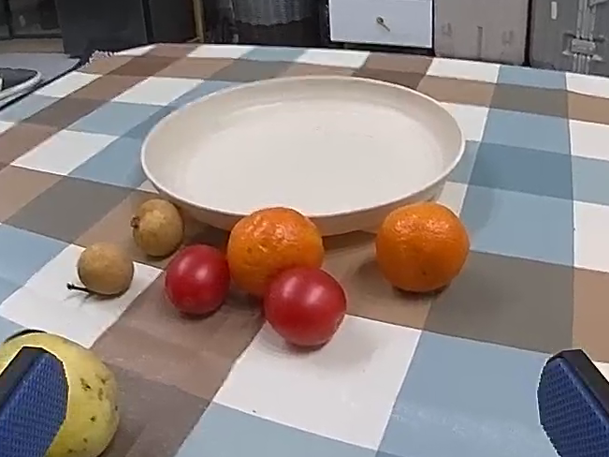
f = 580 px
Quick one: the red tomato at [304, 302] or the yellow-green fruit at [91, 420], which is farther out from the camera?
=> red tomato
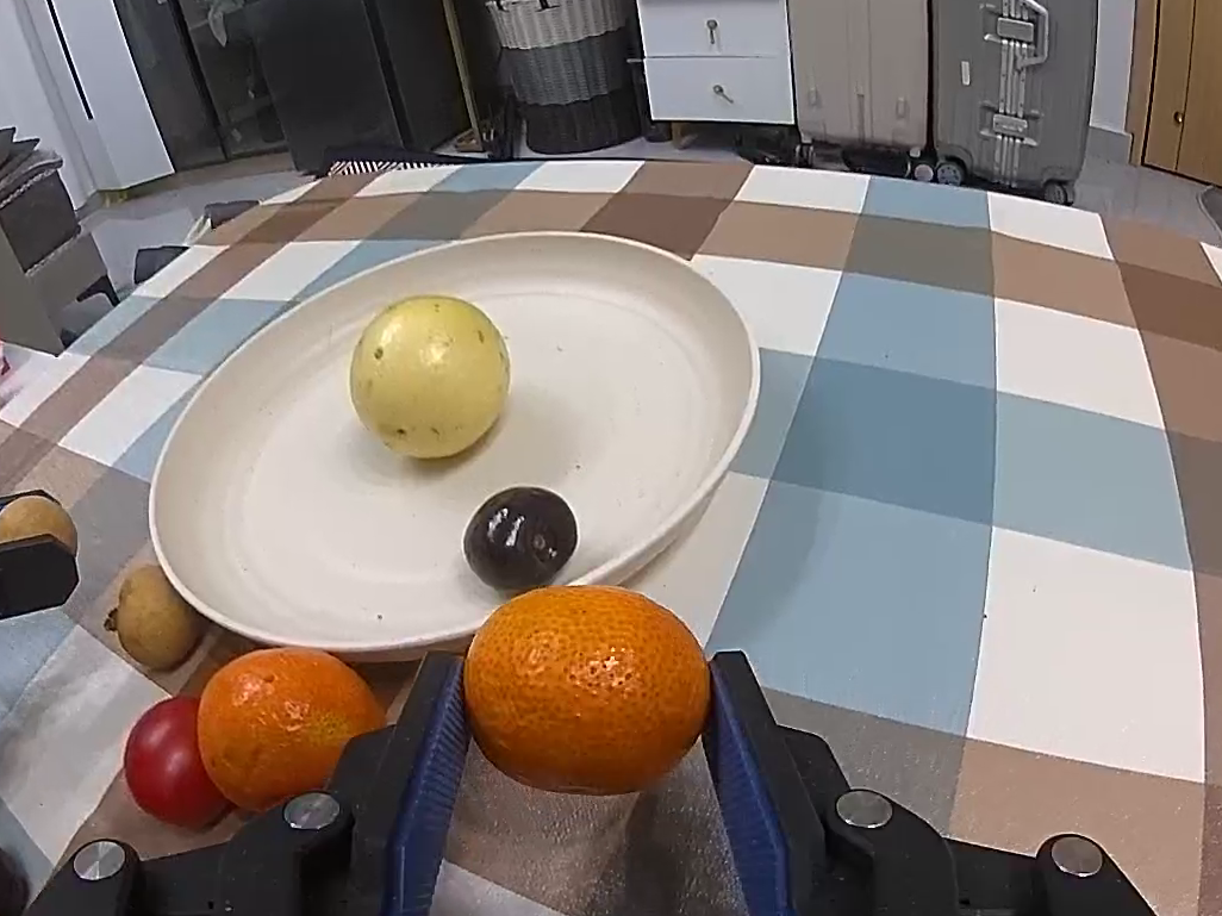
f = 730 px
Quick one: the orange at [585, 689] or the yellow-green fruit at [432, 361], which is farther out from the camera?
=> yellow-green fruit
